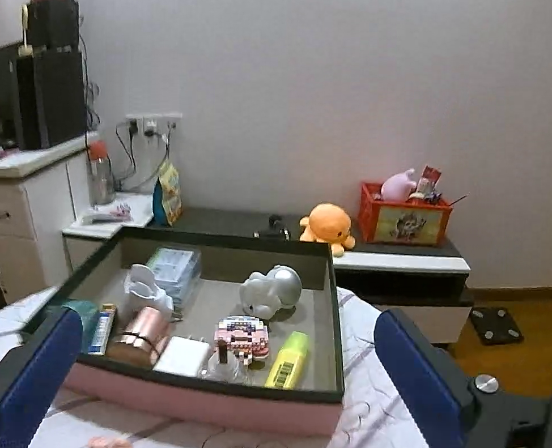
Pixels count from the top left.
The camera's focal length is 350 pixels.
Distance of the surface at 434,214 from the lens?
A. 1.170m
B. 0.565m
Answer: A. 1.170m
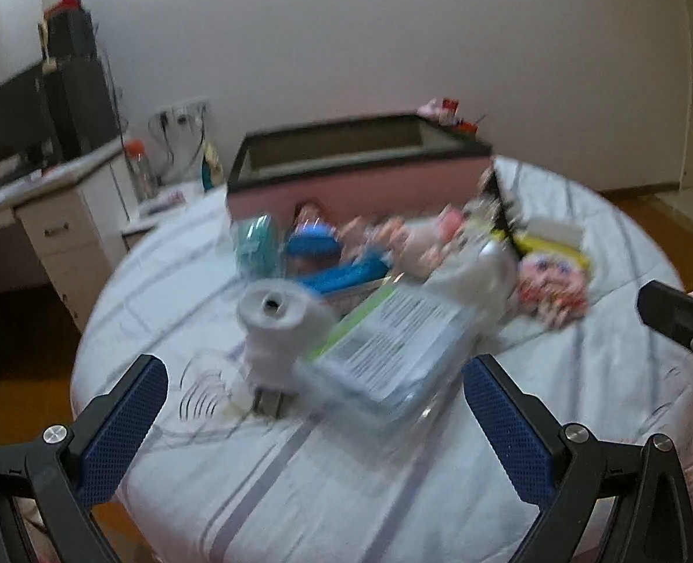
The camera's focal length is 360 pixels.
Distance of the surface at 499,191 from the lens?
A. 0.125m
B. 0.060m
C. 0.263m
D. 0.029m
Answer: C. 0.263m
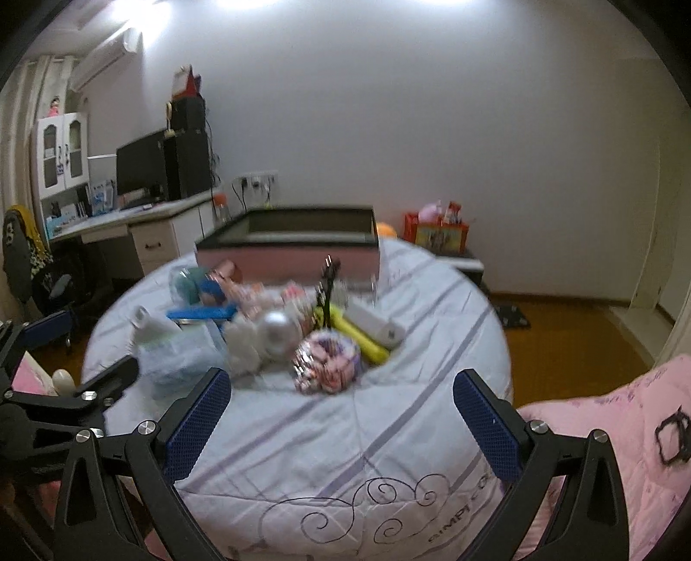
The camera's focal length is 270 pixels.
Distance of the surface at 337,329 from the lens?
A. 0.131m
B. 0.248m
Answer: B. 0.248m
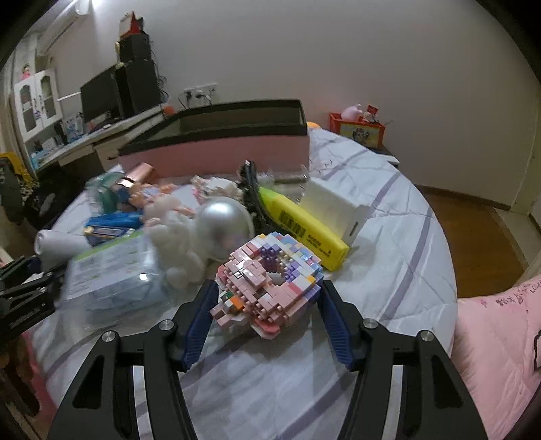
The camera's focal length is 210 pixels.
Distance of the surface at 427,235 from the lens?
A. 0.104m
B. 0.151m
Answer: B. 0.151m
